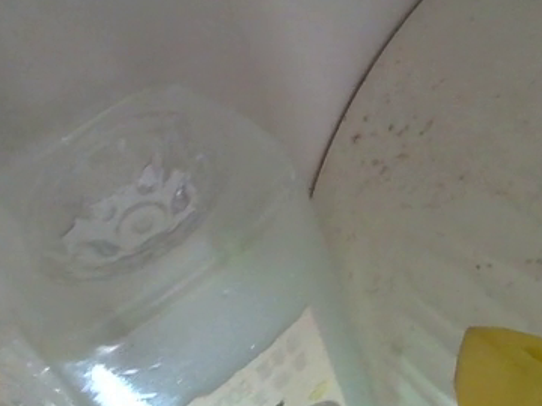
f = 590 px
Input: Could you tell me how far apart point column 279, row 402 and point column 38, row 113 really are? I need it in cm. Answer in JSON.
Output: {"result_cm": 7.9}
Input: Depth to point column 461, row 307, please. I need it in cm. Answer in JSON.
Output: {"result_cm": 15.8}
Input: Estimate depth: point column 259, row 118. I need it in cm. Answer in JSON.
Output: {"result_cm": 16.5}
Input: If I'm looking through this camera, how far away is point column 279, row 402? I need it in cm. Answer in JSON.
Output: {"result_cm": 12.5}
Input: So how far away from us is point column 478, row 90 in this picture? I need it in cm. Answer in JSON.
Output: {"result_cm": 16.4}
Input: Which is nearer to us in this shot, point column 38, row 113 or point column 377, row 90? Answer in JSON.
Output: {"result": "point column 38, row 113"}
